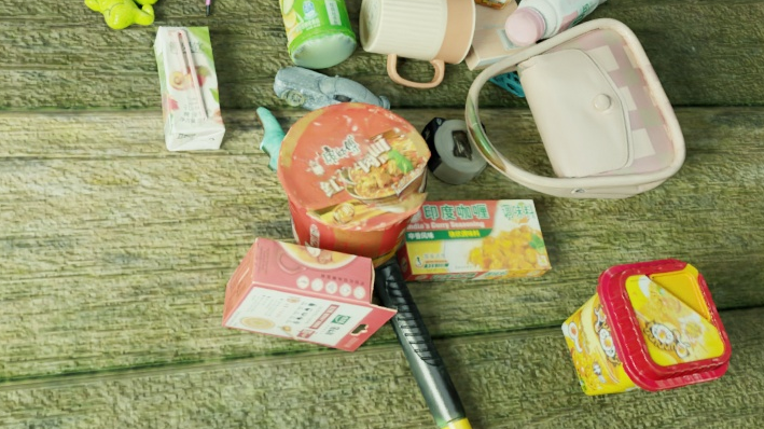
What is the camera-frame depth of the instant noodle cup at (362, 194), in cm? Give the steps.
Edges: (377, 106), (377, 265)
True span parallel to the image plane ≈ 14.6 cm
Span in pixels = 265 - 106 = 159 px
Focal length ≈ 990 px
Distance from the camera = focal length * true span / span in pixels = 990 * 14.6 / 159 = 90.9 cm
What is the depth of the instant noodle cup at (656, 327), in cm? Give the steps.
Edges: (562, 328), (725, 329)
True span parallel to the image plane ≈ 15.4 cm
Span in pixels = sqrt((725 - 562)^2 + (329 - 328)^2) = 163 px
Distance from the camera = focal length * true span / span in pixels = 990 * 15.4 / 163 = 93.5 cm
